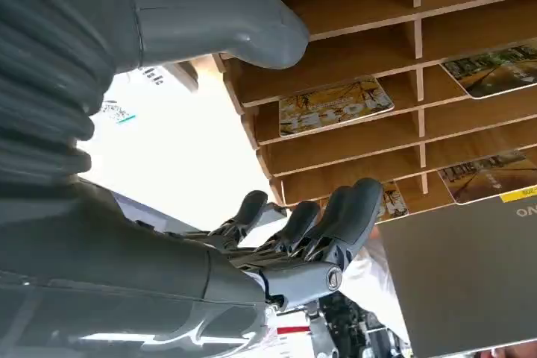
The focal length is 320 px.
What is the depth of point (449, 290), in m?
0.32
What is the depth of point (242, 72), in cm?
18.6
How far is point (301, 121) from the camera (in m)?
0.15
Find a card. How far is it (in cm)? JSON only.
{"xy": [327, 107], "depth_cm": 15.9}
